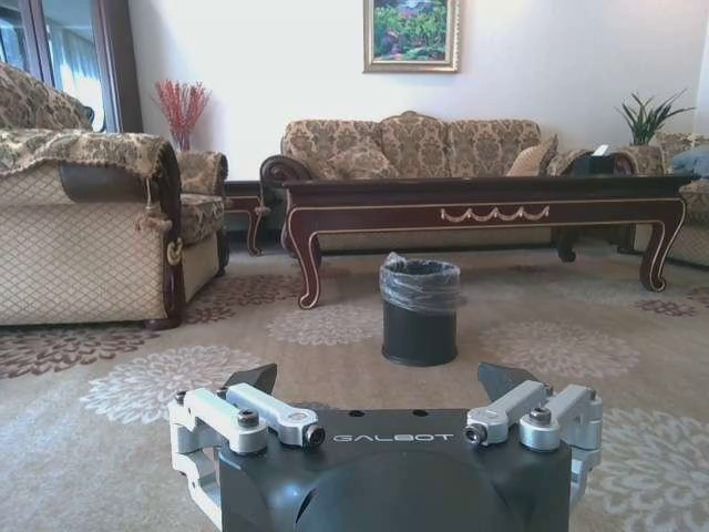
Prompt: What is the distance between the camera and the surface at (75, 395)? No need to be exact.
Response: 1.1m

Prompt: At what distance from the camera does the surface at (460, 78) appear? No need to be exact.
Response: 3.6m

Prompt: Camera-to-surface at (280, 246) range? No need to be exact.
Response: 3.3m

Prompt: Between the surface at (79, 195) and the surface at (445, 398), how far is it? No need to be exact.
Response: 1.2m

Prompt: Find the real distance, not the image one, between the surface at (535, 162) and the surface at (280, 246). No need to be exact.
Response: 1.9m

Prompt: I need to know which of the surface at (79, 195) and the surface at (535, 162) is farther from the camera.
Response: The surface at (535, 162)

